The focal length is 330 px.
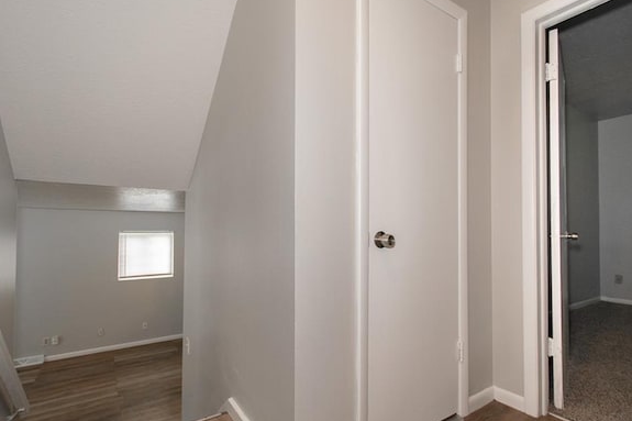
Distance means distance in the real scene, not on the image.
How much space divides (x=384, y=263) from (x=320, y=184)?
45cm

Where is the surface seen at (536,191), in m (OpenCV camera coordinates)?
(1.14, -0.10, 1.69)

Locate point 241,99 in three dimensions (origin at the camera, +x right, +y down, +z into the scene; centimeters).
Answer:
(-39, -58, 176)

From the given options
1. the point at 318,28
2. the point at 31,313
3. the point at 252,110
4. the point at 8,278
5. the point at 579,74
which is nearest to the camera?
the point at 318,28

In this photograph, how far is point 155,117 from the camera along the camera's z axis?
2249 mm

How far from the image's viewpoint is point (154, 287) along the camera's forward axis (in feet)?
22.6

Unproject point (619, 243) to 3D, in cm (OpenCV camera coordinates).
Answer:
(440, 48, 469)

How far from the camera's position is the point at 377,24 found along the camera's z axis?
4.67ft

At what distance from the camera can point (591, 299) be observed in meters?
4.68

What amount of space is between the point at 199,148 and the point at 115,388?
4719mm

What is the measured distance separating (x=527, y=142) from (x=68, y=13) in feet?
7.82

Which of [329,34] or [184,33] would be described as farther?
[184,33]

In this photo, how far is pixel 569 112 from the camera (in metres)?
4.24

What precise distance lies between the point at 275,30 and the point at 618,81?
415cm

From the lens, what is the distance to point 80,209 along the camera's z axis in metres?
6.01

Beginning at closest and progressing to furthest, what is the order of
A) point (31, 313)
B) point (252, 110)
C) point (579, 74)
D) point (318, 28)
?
point (318, 28)
point (252, 110)
point (579, 74)
point (31, 313)

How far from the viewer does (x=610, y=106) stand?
4322 mm

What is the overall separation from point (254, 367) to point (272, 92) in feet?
4.05

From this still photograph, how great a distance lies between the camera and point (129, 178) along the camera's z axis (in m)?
2.72

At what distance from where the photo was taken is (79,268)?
20.5 ft

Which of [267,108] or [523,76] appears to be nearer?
[267,108]

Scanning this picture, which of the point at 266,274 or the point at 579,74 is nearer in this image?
the point at 266,274

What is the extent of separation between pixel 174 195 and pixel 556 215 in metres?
3.63
